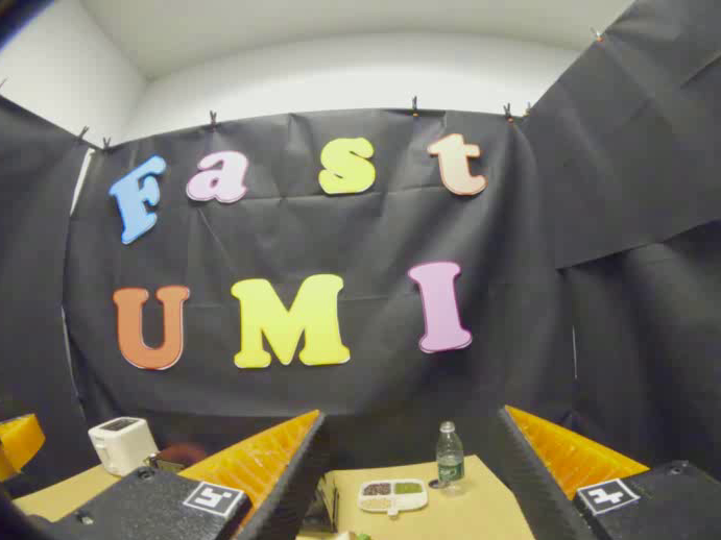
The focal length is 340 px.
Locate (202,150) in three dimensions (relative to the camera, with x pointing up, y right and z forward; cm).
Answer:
(49.1, -58.9, 105.4)

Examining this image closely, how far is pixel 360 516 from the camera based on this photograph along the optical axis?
53.9 cm

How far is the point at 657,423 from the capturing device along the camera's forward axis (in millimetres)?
477

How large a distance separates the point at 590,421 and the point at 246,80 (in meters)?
2.29

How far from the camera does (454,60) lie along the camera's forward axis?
148.3 centimetres

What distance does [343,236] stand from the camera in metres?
1.00

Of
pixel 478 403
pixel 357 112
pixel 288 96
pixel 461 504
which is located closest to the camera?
pixel 461 504

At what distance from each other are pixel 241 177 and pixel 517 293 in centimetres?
99.0

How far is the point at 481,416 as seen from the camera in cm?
86.6

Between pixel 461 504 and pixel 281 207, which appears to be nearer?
pixel 461 504

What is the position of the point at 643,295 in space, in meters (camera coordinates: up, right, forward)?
(-0.064, 0.676, 0.591)

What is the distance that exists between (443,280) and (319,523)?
2.575ft

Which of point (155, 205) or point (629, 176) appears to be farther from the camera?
point (155, 205)

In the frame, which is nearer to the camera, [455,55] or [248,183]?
[248,183]

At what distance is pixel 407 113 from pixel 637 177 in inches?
33.15

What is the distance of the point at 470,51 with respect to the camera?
1515mm

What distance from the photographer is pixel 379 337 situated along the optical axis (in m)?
0.93

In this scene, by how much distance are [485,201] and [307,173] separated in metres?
0.59

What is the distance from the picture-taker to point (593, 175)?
29.49 inches

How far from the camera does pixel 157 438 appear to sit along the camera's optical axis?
810mm

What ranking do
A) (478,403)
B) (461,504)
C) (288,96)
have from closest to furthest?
(461,504), (478,403), (288,96)

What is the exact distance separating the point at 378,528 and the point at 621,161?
45.14 inches

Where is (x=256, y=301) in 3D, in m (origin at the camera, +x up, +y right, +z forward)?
(-0.104, -0.312, 0.954)
